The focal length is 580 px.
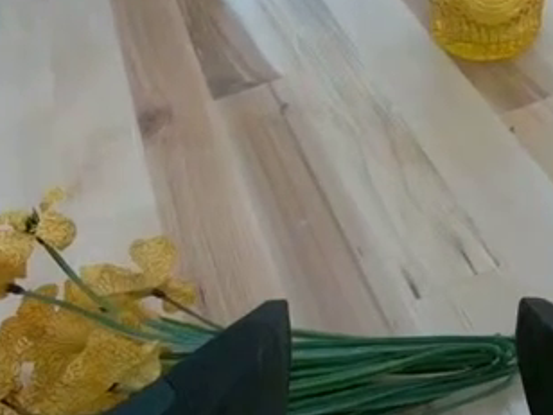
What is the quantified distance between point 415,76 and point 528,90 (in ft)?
0.206

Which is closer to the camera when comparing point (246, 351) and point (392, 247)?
point (246, 351)

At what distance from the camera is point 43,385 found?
7.04 inches

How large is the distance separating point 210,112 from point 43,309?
0.573 ft

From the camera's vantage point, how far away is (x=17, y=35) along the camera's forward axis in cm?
43.7

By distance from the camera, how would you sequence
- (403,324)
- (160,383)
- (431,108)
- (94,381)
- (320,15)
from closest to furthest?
(160,383) < (94,381) < (403,324) < (431,108) < (320,15)

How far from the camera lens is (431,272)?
24.6 centimetres

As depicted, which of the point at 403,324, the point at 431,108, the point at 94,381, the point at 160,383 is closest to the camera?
the point at 160,383

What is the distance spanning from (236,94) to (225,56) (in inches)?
1.52

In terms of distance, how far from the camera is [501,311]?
228 mm

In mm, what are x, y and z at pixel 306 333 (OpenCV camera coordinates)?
(12, 49, 226)

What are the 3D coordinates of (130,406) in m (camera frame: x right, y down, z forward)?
(-0.016, 0.023, 0.067)

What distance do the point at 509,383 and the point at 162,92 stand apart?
0.257 m

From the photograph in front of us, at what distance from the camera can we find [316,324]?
0.242 meters

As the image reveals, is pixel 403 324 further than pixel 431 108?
No

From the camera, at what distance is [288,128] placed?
0.320 meters

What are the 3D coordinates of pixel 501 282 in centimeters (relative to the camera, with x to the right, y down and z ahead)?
(9.5, 3.2, 23.5)

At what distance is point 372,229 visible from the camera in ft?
0.875

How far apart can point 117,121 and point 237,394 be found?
0.304 metres

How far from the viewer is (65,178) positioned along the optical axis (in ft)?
1.086

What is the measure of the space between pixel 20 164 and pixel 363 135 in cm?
19.4

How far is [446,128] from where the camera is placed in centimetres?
29.7

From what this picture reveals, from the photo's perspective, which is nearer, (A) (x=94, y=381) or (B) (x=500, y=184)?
(A) (x=94, y=381)
